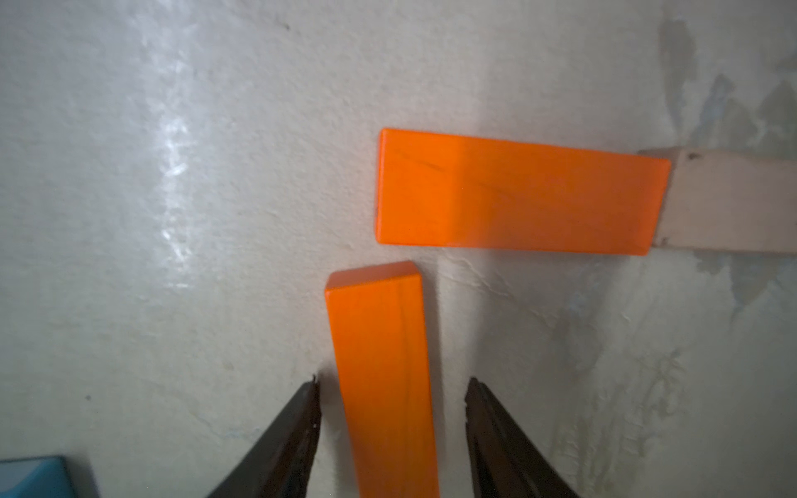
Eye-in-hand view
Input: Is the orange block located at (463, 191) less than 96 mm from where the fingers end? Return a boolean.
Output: true
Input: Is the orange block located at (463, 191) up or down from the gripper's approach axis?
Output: up
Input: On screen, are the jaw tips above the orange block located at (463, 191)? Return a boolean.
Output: false
